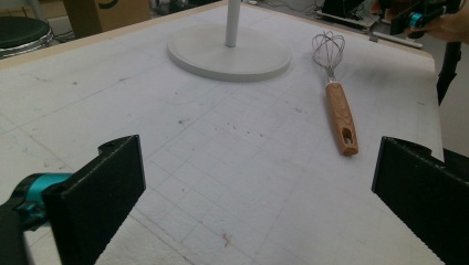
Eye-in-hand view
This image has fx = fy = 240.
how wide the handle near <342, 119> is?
approx. 2.1 centimeters
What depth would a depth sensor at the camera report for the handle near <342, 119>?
approx. 27.6 centimeters
